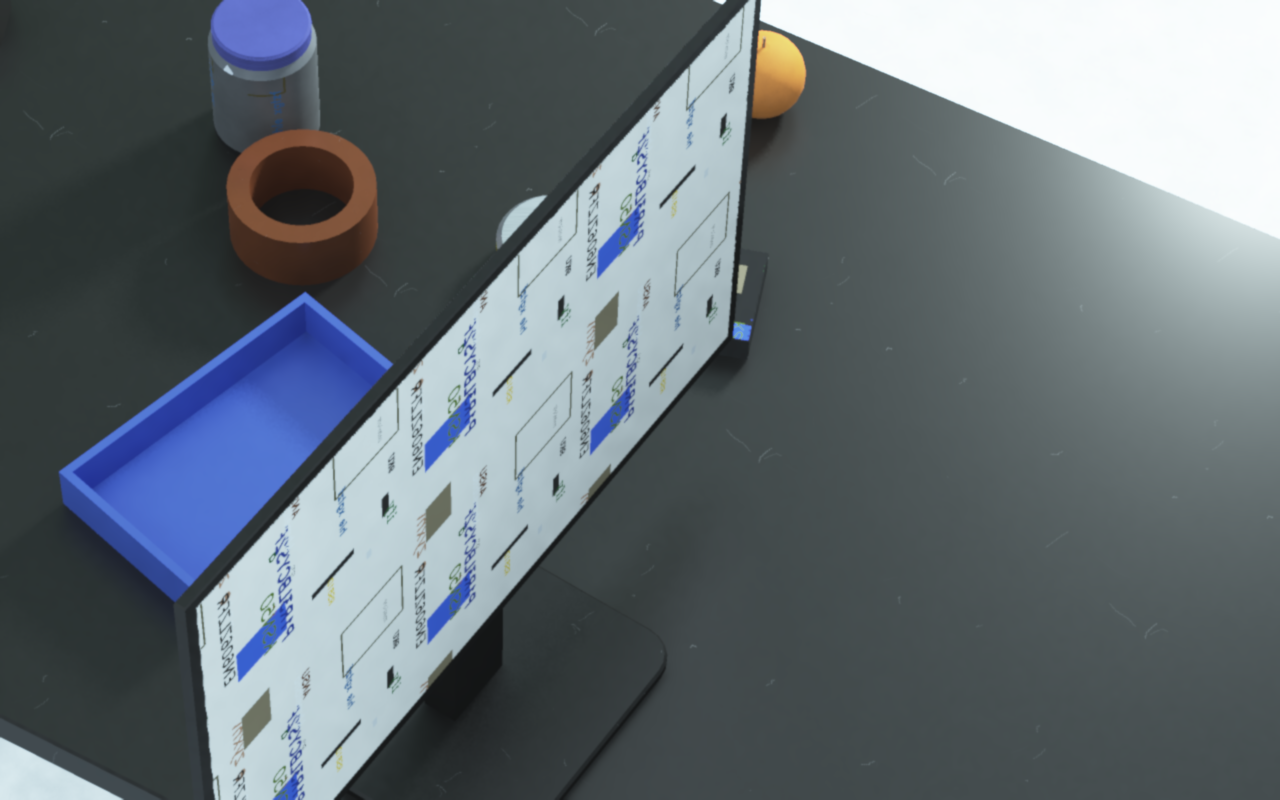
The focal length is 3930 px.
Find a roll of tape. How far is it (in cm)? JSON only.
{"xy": [303, 243], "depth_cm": 281.9}
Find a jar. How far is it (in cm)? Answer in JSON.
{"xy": [262, 70], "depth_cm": 284.4}
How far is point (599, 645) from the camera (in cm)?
266.1
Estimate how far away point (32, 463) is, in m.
2.750
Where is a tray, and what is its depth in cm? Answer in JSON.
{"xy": [221, 443], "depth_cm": 276.2}
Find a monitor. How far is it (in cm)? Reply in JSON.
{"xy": [474, 481], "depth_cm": 240.8}
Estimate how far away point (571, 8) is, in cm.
303.3
